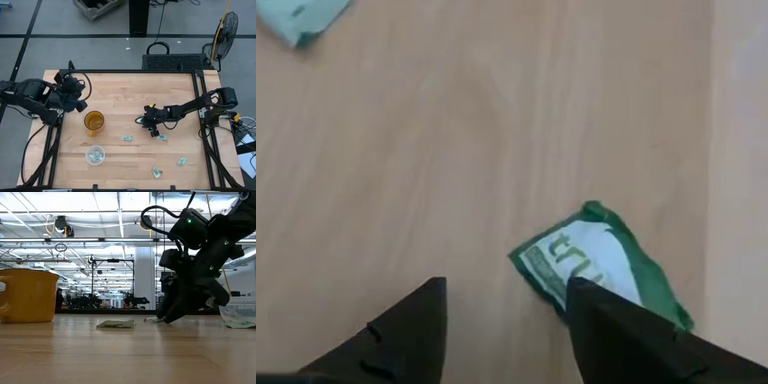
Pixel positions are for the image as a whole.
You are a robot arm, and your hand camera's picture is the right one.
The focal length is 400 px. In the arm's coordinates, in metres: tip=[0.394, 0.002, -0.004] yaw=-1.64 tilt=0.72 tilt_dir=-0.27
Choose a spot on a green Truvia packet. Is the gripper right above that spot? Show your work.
Green Truvia packet: at (603, 263)
Spot straight below the gripper: (499, 296)
Error right in the image ≈ 0.029 m
Error up in the image ≈ 0.009 m
Image right, in the arm's axes = (cos(yaw), sin(yaw)) = (cos(-1.64), sin(-1.64)) = (-0.069, -0.998)
Image up, in the arm's axes = (-sin(yaw), cos(yaw)) = (0.998, -0.069)
Move = error right × image right + error up × image up = 0.029 × (-0.069, -0.998) + 0.009 × (0.998, -0.069) = (0.007, -0.030) m
Target = tip + move = (0.394, 0.002) + (0.007, -0.030) = (0.401, -0.028) m
Distance to move = √(0.007² + (-0.030)²) = 0.031 m
Lined up (within 0.02 m)? 0.031 ≥ 0.02, so no
